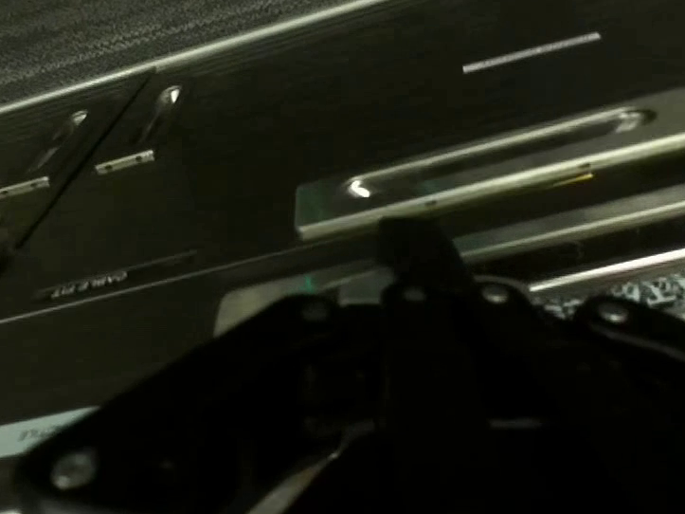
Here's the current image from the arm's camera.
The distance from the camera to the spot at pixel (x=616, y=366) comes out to 103 mm.
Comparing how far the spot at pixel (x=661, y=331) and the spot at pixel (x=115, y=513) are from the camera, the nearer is the spot at pixel (x=115, y=513).
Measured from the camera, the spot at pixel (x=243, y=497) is 106 mm away.
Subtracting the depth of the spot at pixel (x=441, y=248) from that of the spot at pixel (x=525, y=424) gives -51 mm.
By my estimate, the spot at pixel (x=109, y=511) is 80 mm from the camera.
